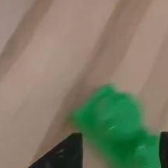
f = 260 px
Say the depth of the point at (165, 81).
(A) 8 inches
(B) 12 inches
(A)
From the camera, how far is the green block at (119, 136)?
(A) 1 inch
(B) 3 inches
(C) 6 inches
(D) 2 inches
(C)
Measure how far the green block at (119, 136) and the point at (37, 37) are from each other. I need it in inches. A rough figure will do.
3 inches
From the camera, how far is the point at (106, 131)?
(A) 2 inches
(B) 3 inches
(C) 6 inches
(C)
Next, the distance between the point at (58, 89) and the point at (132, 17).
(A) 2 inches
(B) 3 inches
(B)
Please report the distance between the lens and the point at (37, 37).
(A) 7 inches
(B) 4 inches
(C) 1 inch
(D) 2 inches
(A)
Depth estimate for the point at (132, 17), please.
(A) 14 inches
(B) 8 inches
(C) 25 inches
(B)
